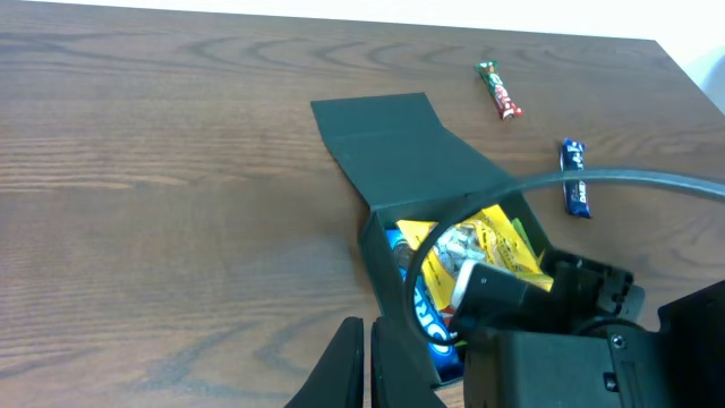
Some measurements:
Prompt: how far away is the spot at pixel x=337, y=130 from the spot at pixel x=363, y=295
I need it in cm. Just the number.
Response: 24.6

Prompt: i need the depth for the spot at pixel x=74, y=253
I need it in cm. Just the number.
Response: 38.3

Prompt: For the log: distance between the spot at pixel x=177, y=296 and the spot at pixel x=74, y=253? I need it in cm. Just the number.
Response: 11.8

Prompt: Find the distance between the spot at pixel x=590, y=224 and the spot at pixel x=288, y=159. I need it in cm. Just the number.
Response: 46.0

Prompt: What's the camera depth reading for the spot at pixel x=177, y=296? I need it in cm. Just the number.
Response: 38.4

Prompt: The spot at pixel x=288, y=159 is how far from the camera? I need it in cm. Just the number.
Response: 50.1

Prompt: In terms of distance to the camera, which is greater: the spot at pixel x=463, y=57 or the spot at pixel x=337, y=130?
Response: spot at pixel x=463, y=57

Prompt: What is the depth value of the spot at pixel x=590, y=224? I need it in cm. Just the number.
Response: 55.5

